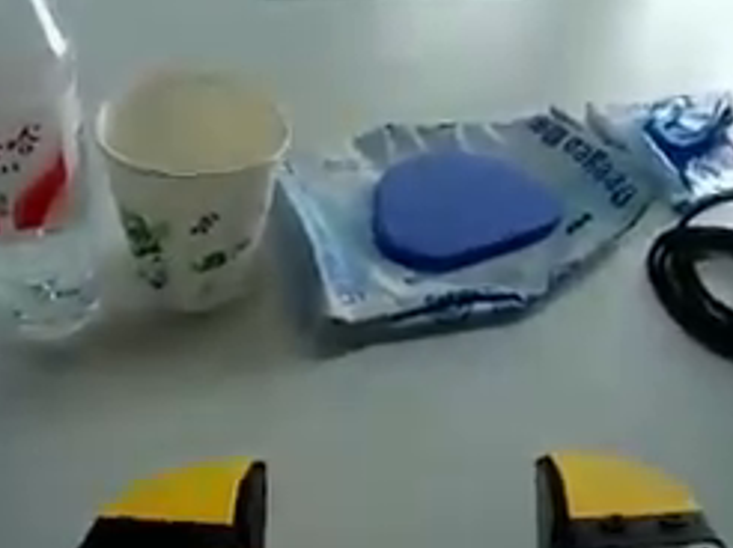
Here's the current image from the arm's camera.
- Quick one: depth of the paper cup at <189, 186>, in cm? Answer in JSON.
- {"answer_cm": 19.9}
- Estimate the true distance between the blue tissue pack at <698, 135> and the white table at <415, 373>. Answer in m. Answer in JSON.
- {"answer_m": 0.292}
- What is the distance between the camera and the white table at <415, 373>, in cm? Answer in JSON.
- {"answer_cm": 24.6}
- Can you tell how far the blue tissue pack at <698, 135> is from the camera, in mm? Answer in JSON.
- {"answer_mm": 417}
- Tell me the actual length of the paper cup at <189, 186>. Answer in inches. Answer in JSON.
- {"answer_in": 3.7}
